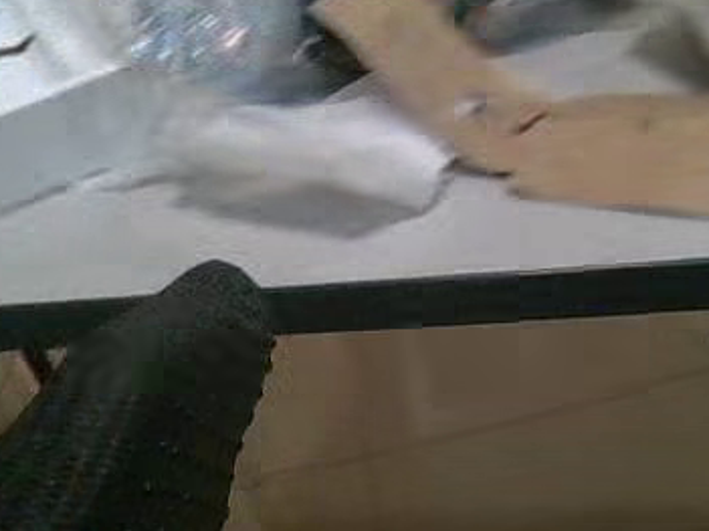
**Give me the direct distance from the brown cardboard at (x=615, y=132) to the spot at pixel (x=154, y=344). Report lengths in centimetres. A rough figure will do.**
19 cm

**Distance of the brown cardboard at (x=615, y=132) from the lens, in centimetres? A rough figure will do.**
23 cm

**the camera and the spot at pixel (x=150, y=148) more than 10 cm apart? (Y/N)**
Y

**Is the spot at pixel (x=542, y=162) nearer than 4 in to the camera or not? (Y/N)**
N

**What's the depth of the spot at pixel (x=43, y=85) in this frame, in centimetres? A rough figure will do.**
31 cm

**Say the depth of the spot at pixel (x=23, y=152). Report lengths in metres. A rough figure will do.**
0.27 m

